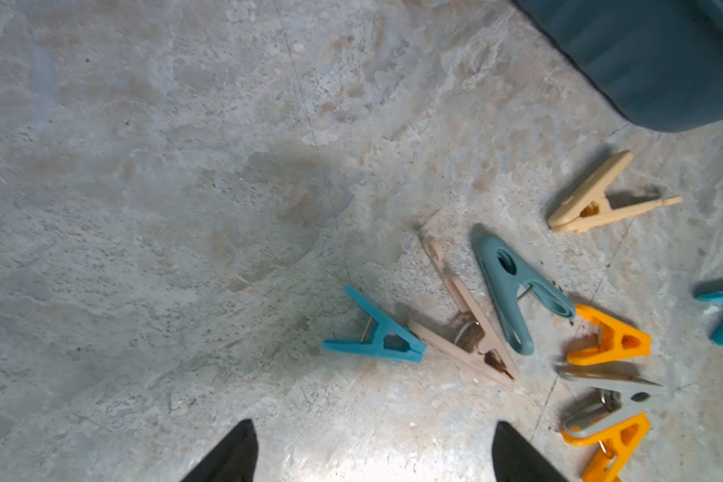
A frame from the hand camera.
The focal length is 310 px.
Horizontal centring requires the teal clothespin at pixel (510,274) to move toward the left.
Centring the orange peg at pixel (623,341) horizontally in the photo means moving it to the left.
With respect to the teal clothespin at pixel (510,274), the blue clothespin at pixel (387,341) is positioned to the left in the frame.
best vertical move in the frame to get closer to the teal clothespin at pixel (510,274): up
